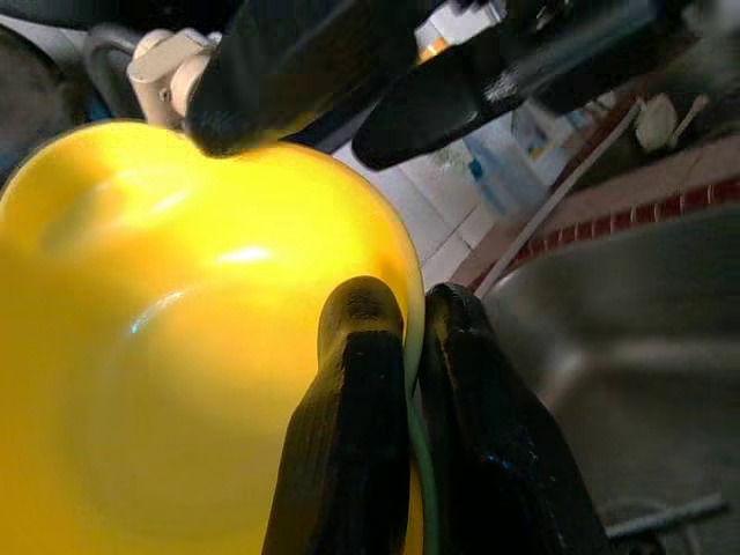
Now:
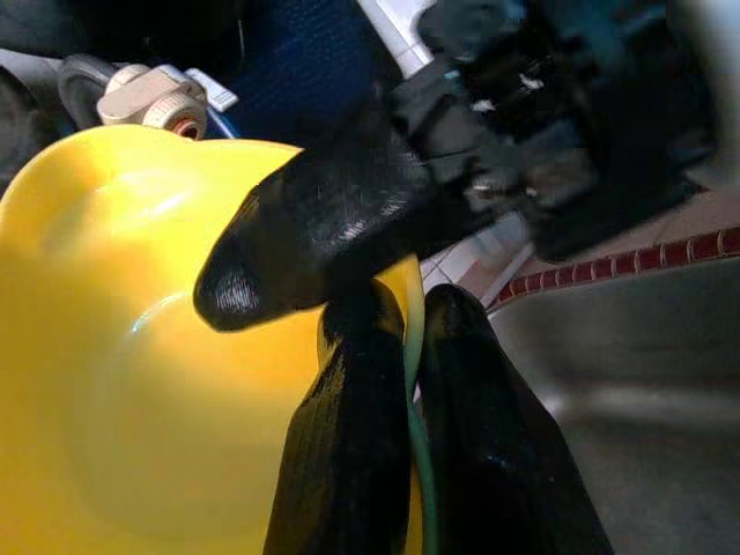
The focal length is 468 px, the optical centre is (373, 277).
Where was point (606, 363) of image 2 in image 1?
[626, 317]
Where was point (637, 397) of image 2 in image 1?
[658, 348]
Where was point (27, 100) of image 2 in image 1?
[55, 74]
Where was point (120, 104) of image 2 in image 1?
[149, 67]
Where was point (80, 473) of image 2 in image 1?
[146, 376]
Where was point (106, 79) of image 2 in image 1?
[133, 46]
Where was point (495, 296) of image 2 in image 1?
[513, 257]
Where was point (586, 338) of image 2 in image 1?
[606, 292]
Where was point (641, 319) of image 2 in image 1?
[661, 269]
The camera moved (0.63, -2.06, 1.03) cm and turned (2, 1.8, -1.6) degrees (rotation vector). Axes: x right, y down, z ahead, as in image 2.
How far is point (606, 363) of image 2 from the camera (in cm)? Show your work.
Match in image 1: (626, 317)
Lens distortion: small
With the camera's turn undone = (626, 317) rotated by (-2, -1.8, 1.6) degrees = (607, 339)
Parallax in y = 339 − 363 = -24 px
Pixels from centre = 339 − 277 = 62 px
Depth = (focal length × move down − pixels from centre × move ahead) ÷ parallax = (468 × (-2.06) − 62 × 1.03) ÷ (-24) = (-964.08 − 63.86) ÷ (-24) = -1027.94 ÷ (-24) = 42.8 cm
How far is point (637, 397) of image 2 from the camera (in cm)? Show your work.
Match in image 1: (658, 348)
Lens distortion: small
With the camera's turn undone = (658, 348) rotated by (-2, -1.8, 1.6) degrees = (638, 371)
Parallax in y = 371 − 397 = -26 px
Pixels from centre = 371 − 277 = 94 px
Depth = (focal length × move down − pixels from centre × move ahead) ÷ parallax = (468 × (-2.06) − 94 × 1.03) ÷ (-26) = (-964.08 − 96.82) ÷ (-26) = -1060.9 ÷ (-26) = 40.8 cm
